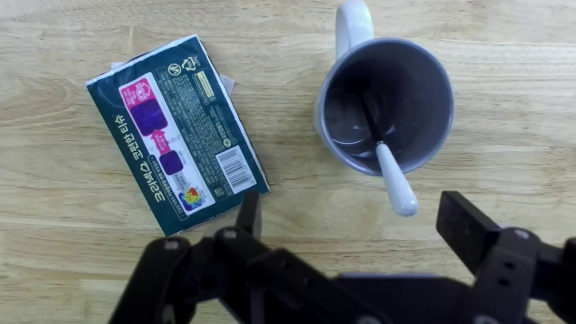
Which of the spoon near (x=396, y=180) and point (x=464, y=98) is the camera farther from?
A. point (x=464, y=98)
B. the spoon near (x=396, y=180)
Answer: A
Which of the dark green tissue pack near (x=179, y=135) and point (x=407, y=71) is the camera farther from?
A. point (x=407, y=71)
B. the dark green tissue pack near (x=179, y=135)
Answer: B
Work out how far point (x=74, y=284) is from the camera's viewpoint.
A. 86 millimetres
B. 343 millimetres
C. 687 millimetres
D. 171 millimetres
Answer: B
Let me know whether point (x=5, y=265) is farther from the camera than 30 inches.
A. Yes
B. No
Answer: B
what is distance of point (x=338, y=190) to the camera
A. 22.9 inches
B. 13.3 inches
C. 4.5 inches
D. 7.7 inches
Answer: B
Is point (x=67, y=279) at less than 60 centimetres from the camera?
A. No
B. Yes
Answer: B
